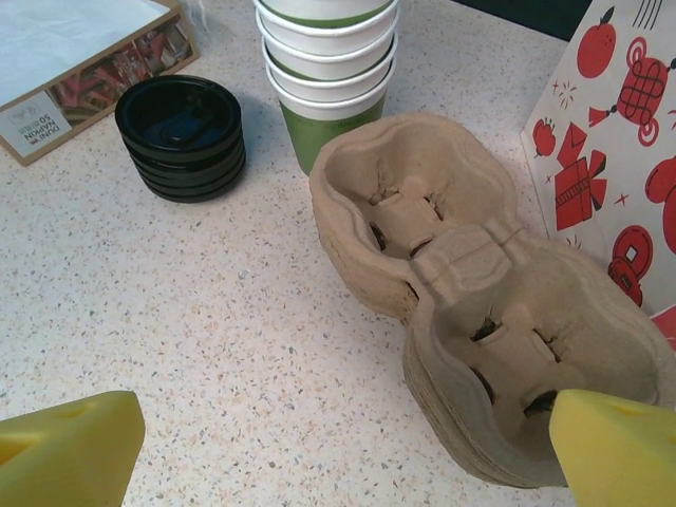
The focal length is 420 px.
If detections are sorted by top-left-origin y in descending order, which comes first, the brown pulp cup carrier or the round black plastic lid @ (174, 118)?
The brown pulp cup carrier.

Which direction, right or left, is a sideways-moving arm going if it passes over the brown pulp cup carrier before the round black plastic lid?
Left.

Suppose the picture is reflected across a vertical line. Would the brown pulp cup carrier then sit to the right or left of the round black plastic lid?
Left.

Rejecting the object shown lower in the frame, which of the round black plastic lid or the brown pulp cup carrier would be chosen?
The round black plastic lid.

